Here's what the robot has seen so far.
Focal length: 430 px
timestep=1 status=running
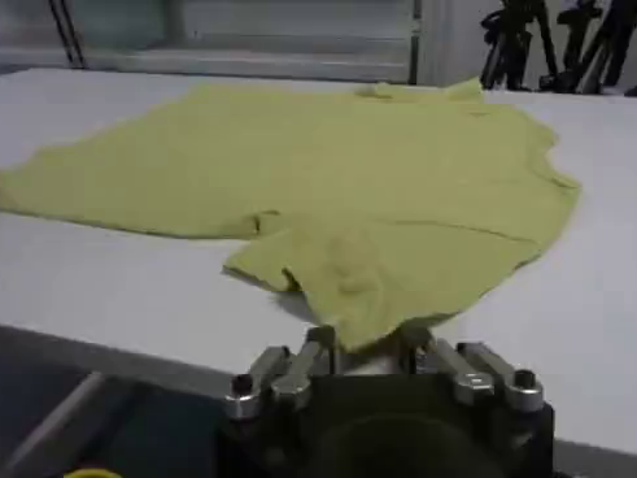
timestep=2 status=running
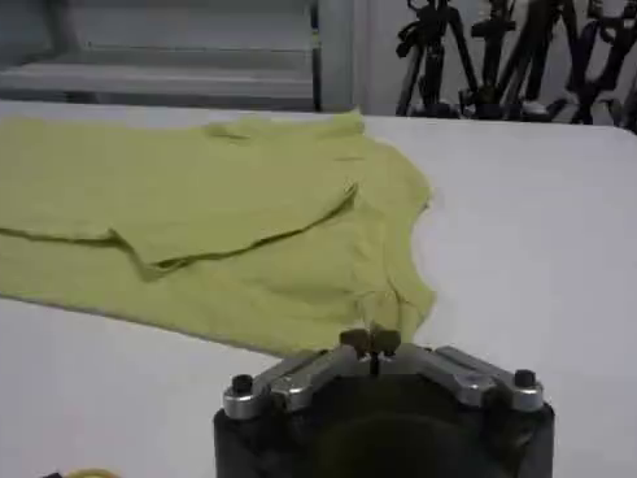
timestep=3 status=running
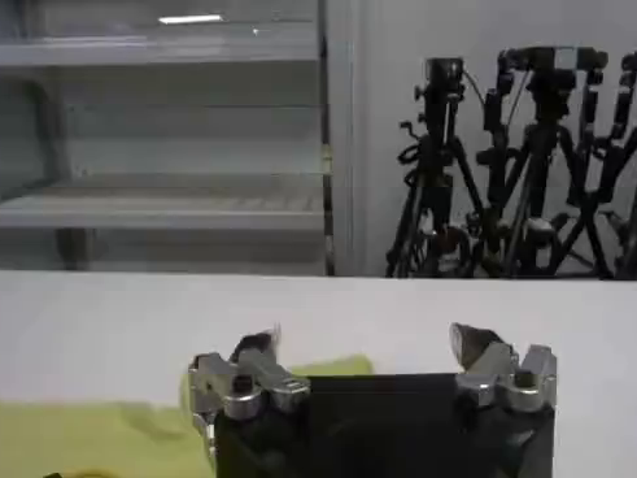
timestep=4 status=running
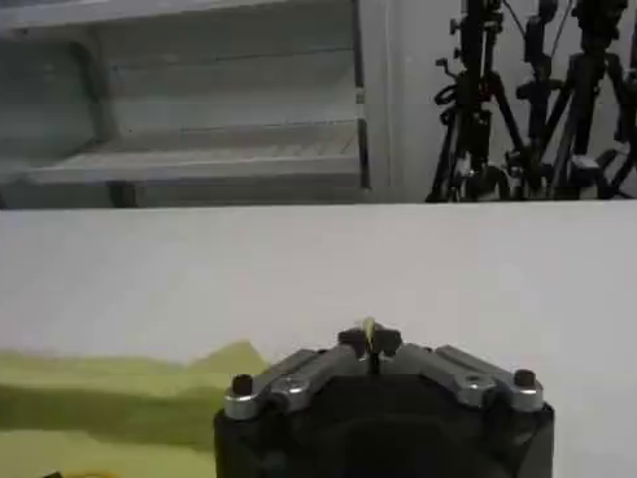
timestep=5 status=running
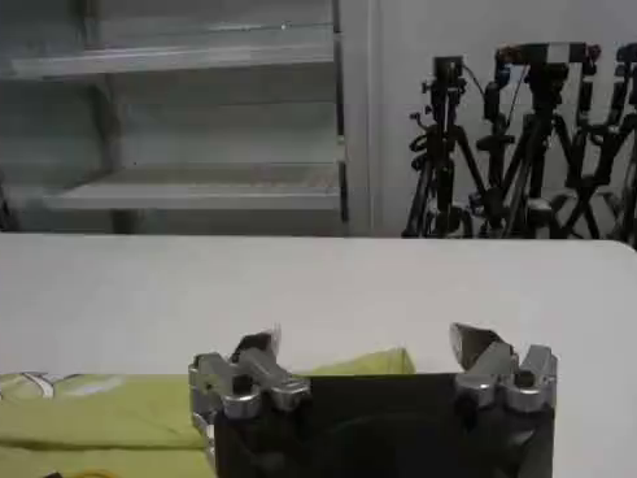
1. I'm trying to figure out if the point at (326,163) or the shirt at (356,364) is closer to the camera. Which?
The shirt at (356,364).
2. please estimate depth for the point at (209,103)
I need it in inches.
59.1 in.
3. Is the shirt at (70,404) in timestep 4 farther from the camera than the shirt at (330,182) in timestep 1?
No.
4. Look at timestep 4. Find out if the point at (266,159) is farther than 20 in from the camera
Yes.
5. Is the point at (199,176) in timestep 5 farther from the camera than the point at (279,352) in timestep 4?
Yes.
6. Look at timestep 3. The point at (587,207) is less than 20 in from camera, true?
No.
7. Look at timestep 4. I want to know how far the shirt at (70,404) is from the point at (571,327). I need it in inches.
13.3 in.
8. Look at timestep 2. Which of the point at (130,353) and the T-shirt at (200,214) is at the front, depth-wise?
The point at (130,353).
